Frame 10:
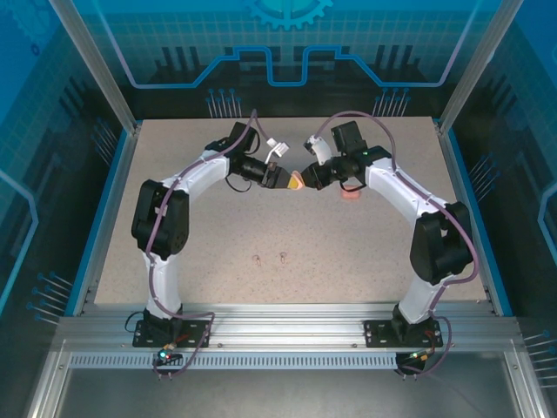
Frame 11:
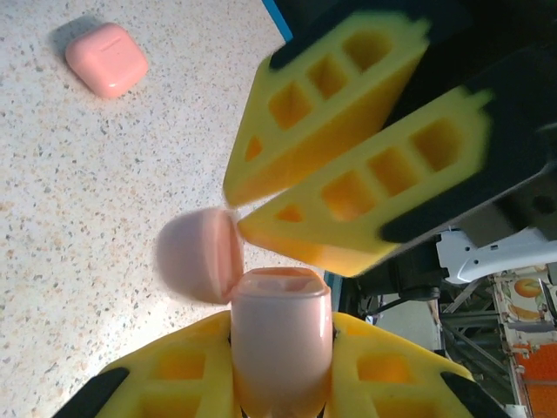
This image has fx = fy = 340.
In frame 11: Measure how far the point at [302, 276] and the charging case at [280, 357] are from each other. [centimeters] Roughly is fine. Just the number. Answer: 2
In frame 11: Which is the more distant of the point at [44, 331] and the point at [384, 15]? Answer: point at [44, 331]
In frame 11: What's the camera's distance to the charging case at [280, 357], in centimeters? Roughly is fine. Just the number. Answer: 6
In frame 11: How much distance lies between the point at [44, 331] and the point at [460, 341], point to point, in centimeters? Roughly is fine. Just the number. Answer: 383
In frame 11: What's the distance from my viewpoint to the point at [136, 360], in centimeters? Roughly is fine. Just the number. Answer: 7
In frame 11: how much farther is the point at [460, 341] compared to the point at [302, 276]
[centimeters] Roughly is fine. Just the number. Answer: 320
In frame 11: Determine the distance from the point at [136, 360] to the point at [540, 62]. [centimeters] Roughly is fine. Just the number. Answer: 11
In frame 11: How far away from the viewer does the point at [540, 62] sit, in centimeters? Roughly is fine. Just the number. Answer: 7
